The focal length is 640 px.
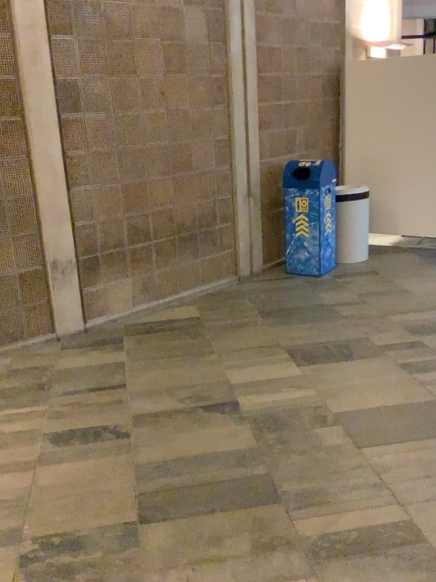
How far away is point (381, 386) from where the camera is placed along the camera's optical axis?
3617mm

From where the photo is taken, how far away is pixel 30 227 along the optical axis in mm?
4406

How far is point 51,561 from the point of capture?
2.37 metres

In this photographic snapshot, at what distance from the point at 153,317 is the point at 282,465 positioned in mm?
2216

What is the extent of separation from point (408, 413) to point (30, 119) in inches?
118

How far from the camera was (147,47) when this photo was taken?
4816 mm

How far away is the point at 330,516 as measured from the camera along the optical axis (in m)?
2.53

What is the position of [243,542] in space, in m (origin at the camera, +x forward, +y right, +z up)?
(2.42, 0.10, -0.95)

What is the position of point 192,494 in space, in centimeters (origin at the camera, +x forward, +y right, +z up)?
(273, -11, -87)

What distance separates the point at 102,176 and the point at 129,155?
0.29 m

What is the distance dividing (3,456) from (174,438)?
835 millimetres

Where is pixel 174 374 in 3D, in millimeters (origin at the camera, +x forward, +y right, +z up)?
(3935, -270, -517)

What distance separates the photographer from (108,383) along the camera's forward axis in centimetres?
386

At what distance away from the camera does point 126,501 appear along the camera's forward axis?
8.91 feet

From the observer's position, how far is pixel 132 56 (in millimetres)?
4732

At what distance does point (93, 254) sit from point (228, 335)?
119 centimetres

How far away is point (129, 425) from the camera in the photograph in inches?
132
